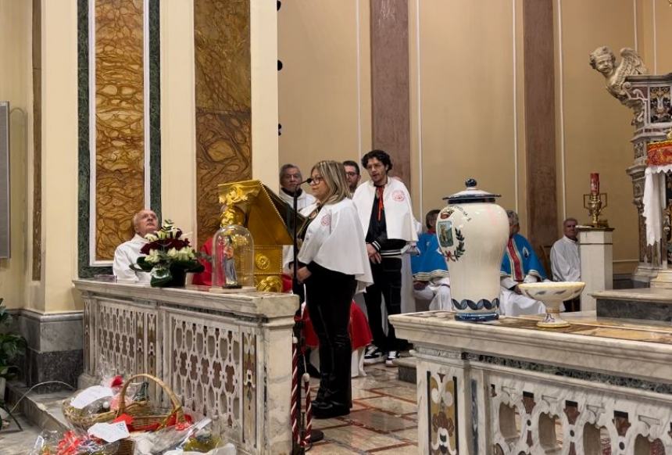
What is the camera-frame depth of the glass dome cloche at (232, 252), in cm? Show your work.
Opposite edges: (232, 224), (232, 288)
Actual size across the line of sight: about 33.3 cm
Size in the image = 288 - 224 = 64 px
Focal length: about 780 px
Depth = focal length * actual size / size in the image = 780 * 33.3 / 64 = 405.8 cm
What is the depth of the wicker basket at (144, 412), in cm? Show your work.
Opposite edges: (114, 418), (187, 418)
Actual size across the line of sight: about 38.4 cm
Size in the image = 187 - 114 = 73 px
Depth = focal length * actual size / size in the image = 780 * 38.4 / 73 = 410.3 cm
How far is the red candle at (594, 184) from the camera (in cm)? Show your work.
Opposite edges: (594, 172), (594, 194)
Actual size across the line of sight: about 20.6 cm
Size in the image = 194 - 172 = 22 px
Depth = focal length * actual size / size in the image = 780 * 20.6 / 22 = 730.4 cm
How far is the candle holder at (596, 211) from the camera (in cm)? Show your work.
Opposite edges: (595, 193), (596, 228)
Actual size across the line of sight: about 33.9 cm
Size in the image = sqrt((596 - 595)^2 + (228 - 193)^2) = 35 px
Depth = focal length * actual size / size in the image = 780 * 33.9 / 35 = 755.5 cm
